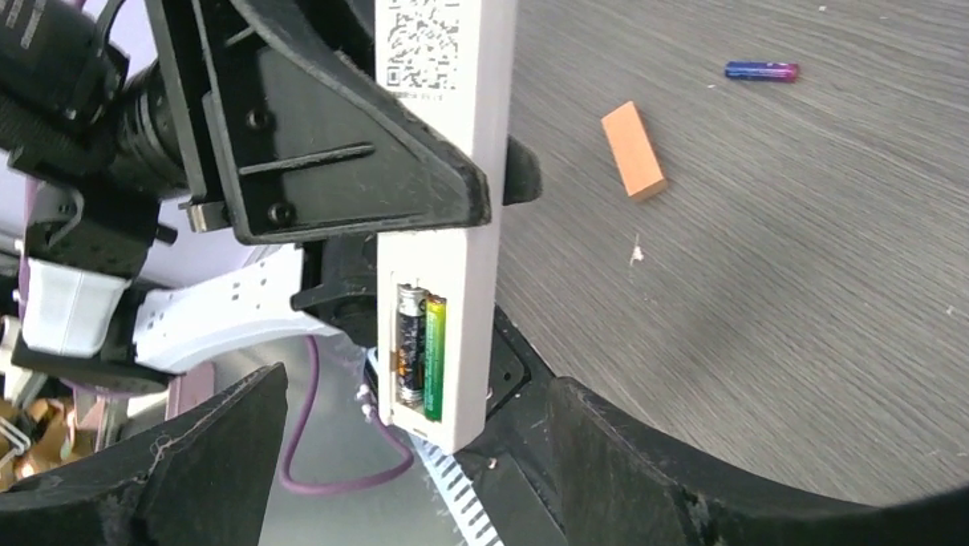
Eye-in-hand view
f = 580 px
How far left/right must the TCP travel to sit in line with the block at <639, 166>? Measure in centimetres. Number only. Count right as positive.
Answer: 15.2
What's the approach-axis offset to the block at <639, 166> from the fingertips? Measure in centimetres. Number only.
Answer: 25.6
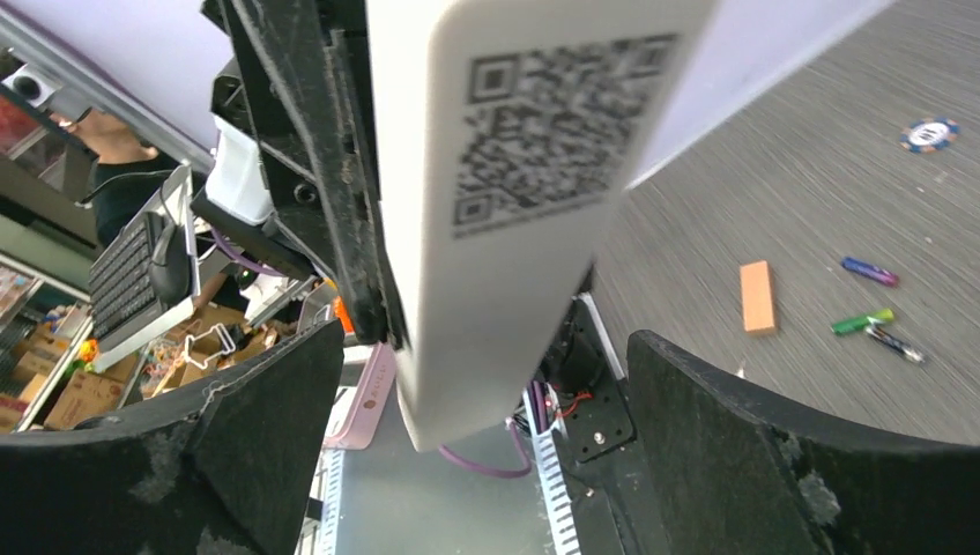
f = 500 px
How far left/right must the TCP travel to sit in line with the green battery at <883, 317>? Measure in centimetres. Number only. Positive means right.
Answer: 31.8
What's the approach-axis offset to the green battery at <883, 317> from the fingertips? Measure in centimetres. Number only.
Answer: 14.9
